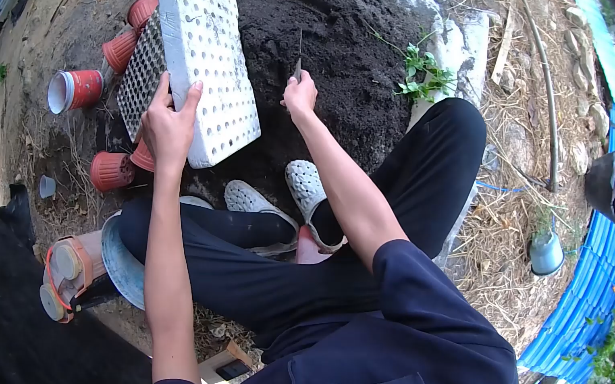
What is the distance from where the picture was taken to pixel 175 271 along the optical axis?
1.018 ft

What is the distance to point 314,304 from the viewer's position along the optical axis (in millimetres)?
424

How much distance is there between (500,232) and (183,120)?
107.4 cm

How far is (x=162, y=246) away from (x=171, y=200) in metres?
0.07

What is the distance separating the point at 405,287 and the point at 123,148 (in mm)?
1088

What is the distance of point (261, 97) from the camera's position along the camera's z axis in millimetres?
593

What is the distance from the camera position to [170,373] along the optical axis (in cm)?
22.1

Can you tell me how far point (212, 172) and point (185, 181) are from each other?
4.97 inches

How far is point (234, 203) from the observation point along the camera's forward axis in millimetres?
775

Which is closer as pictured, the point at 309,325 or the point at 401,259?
the point at 401,259

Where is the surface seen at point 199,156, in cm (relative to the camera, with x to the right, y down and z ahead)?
(-17.3, -6.0, 37.1)

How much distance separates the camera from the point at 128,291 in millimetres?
557

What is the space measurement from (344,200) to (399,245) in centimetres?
12.8

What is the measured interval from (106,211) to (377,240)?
1157mm

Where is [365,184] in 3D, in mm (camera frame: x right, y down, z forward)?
(94, -12, 398)

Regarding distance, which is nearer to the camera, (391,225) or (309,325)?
(391,225)

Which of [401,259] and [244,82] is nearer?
[401,259]

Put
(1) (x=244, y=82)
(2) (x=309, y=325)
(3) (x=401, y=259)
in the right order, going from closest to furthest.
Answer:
(3) (x=401, y=259), (2) (x=309, y=325), (1) (x=244, y=82)

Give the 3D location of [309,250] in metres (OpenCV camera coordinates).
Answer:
(0.007, 0.157, 0.656)

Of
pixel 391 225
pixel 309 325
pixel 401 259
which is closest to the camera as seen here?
pixel 401 259

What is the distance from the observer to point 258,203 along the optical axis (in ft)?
2.46

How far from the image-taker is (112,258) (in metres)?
0.56

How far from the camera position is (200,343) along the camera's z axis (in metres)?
0.87
